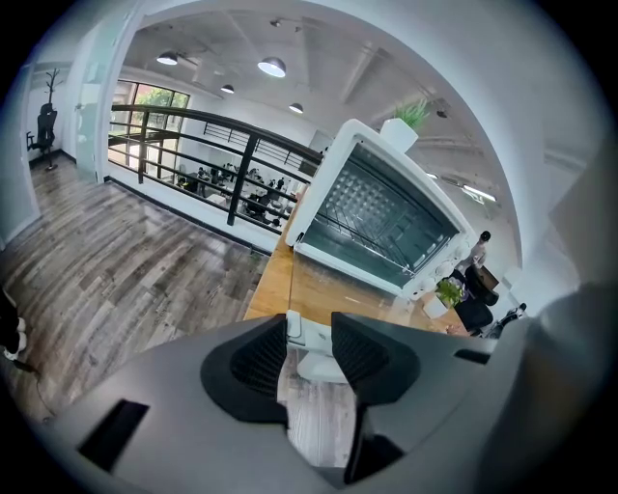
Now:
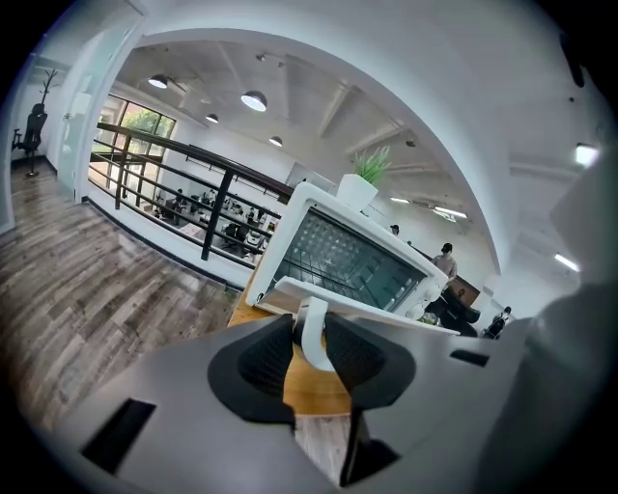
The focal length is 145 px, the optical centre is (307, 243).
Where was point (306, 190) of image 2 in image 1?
[354, 126]
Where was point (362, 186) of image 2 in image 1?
[404, 131]
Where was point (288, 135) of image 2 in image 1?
[309, 102]
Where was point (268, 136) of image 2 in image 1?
[288, 103]
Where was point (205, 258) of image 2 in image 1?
[231, 223]
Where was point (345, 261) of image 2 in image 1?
[375, 220]
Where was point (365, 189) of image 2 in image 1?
[407, 134]
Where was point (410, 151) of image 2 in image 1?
[441, 123]
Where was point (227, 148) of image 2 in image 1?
[245, 117]
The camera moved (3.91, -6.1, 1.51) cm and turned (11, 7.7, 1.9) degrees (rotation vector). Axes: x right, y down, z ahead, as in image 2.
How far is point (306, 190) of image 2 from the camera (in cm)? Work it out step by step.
Same point in image 1: (354, 126)
Lens distortion: too large to triangulate
Estimated depth ≈ 19.1 cm
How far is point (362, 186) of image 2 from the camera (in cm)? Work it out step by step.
Same point in image 1: (404, 131)
Lens distortion: too large to triangulate
Estimated depth ≈ 21.1 cm
